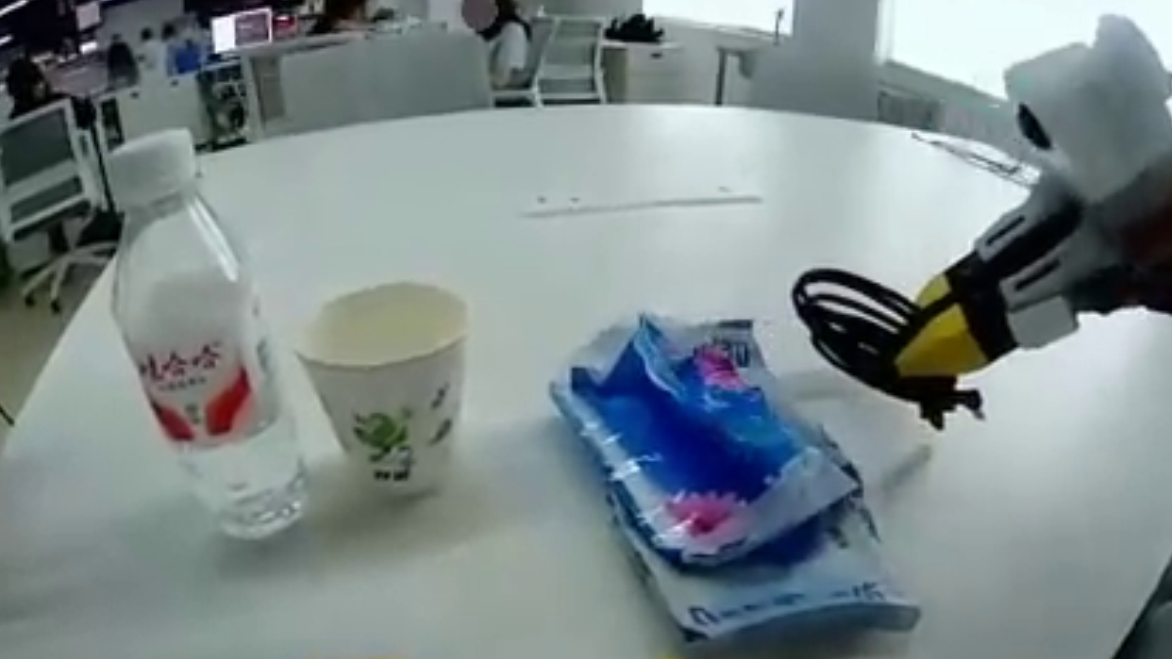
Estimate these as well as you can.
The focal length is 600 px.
1. Does the paper cup surpass 2 inches in width? Write 1 for yes and 0 for no.
1
2. Can u tell how long the paper cup is
Answer in a sentence.
The real-world length of the paper cup comes to approximately 3.5 inches.
3. Say the depth of the pack. Answer in a sentence.
The pack has a depth from the camera of 9.6 inches.
4. Estimate depth: the bottle. Answer in a sentence.
The bottle is at a depth of 7.6 inches.
5. Tell me how far into the scene the paper cup sits, measured from the camera. Answer in a sentence.
The distance between the lens and the paper cup is 9.0 inches.
